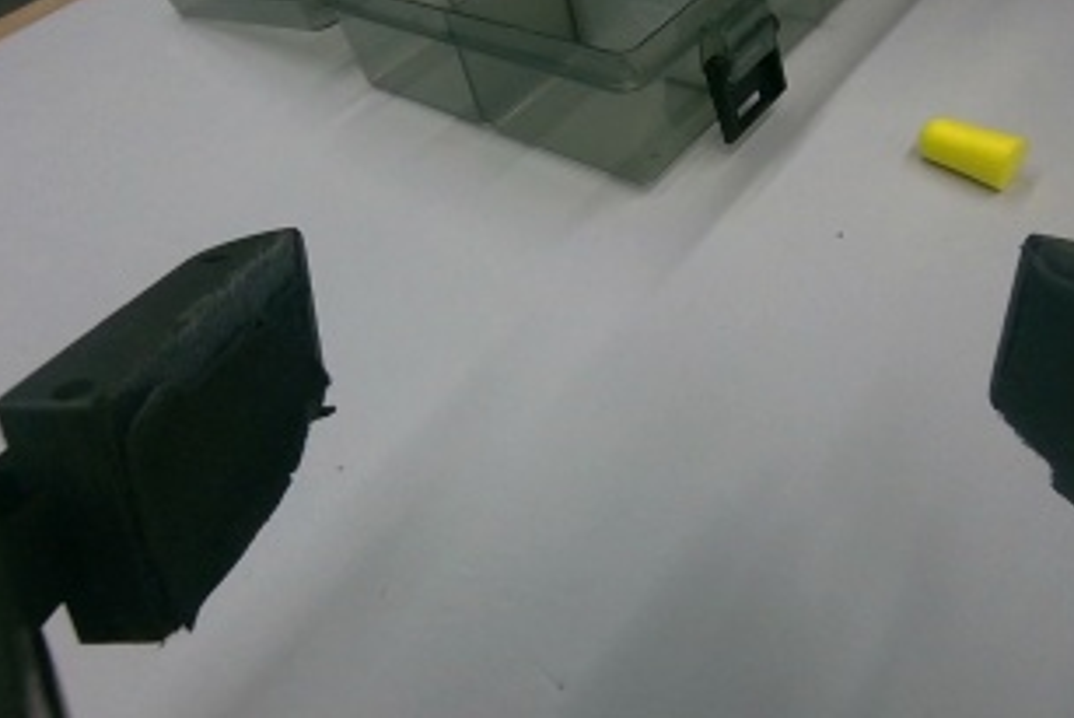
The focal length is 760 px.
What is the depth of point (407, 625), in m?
0.138
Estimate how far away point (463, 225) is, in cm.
21.2
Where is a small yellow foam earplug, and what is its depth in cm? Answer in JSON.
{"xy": [984, 152], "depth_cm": 18.2}
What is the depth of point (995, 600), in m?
0.124
